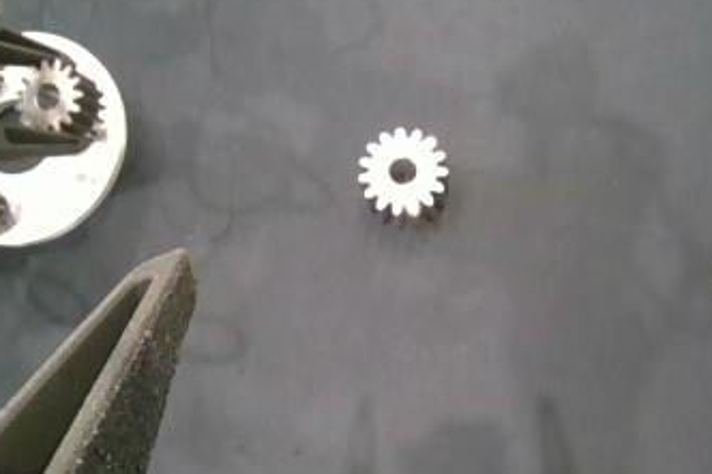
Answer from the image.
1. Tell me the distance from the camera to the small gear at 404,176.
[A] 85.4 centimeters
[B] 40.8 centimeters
[B] 40.8 centimeters
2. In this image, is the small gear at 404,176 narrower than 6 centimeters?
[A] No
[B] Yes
[B] Yes
